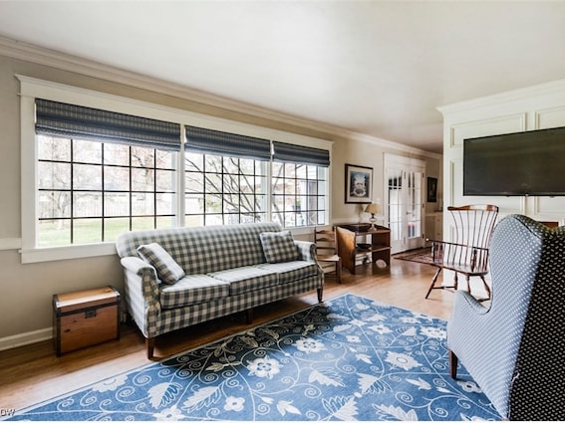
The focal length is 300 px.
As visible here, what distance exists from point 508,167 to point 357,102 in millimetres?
1853

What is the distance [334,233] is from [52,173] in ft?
11.8

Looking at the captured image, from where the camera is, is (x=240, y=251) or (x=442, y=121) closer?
(x=240, y=251)

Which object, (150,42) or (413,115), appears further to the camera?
(413,115)

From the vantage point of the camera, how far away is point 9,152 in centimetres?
234

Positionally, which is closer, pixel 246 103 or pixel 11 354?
pixel 11 354

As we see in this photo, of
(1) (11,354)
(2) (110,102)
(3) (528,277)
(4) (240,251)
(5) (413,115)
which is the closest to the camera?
(3) (528,277)

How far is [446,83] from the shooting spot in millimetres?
3148

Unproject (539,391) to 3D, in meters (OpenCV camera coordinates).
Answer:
(1.00, 0.70, 1.19)

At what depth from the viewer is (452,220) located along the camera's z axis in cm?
404

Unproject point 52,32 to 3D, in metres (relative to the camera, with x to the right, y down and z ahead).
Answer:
(-1.67, -1.30, 2.17)

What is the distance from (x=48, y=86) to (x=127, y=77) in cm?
65

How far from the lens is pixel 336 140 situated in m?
5.22

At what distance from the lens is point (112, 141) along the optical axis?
2.82m

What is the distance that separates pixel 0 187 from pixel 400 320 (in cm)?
357

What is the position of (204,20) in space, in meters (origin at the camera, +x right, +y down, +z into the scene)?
(-0.53, -1.30, 2.04)

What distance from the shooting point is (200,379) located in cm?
195

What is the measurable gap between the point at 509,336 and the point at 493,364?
0.21 metres

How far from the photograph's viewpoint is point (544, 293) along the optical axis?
3.57 ft

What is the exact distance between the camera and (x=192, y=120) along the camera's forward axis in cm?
339

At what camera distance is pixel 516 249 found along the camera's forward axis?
1.15 metres

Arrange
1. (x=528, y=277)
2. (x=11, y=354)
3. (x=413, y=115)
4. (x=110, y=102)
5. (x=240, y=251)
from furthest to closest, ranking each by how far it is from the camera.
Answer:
(x=413, y=115) > (x=240, y=251) > (x=110, y=102) > (x=11, y=354) > (x=528, y=277)

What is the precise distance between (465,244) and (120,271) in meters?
4.05
